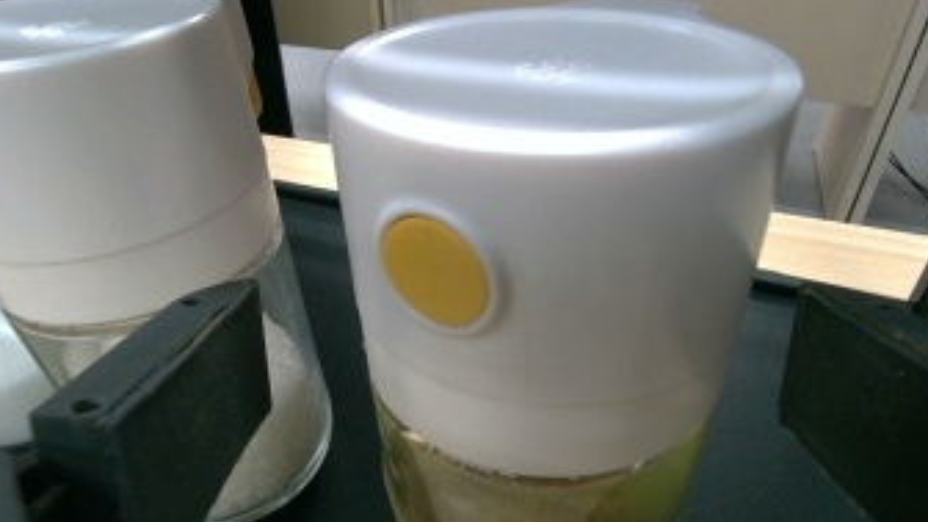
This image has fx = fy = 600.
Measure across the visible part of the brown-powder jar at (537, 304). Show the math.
Physical size ≈ 5.0 cm
Edges: (360, 318), (745, 289)
Size in pixels = sqrt((745 - 360)^2 + (318 - 289)^2) = 386 px
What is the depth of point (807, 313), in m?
0.09
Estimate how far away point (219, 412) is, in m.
0.08
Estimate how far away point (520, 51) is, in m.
0.08
